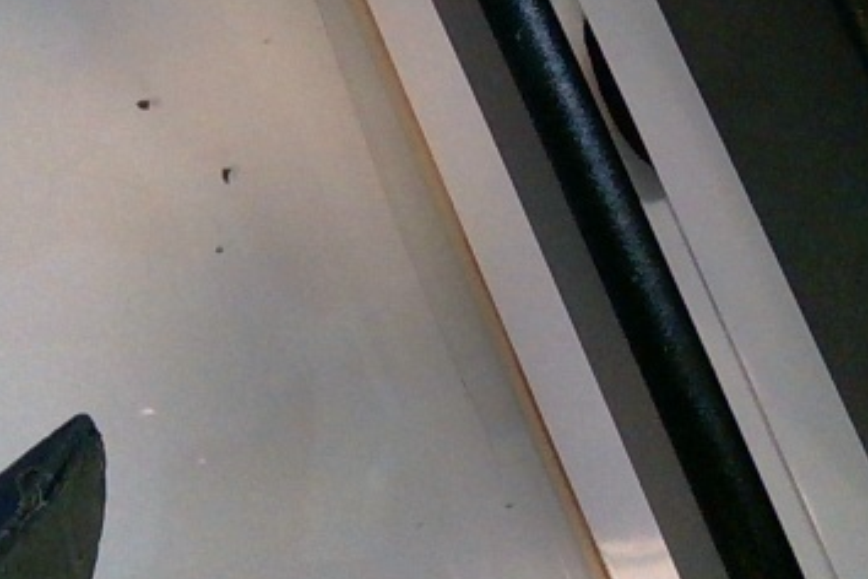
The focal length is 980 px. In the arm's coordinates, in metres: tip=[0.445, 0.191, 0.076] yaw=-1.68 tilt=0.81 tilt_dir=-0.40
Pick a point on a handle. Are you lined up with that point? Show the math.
Handle: at (584, 214)
Spot straight below the gripper: (269, 468)
Offset right in the picture ≈ 0.003 m
Offset up in the picture ≈ 0.022 m
Picture right, in the arm's axes = (cos(yaw), sin(yaw)) = (cos(-1.68), sin(-1.68)) = (-0.109, -0.994)
Picture up, in the arm's axes = (-sin(yaw), cos(yaw)) = (0.994, -0.109)
Move = offset right × picture right + offset up × picture up = 0.003 × (-0.109, -0.994) + 0.022 × (0.994, -0.109) = (0.022, -0.005) m
Goal = tip + move = (0.445, 0.191) + (0.022, -0.005) = (0.467, 0.186) m
Length of the move = √(0.022² + (-0.005)²) = 0.023 m
Lined up (within 0.02 m)? 0.023 ≥ 0.02, so no
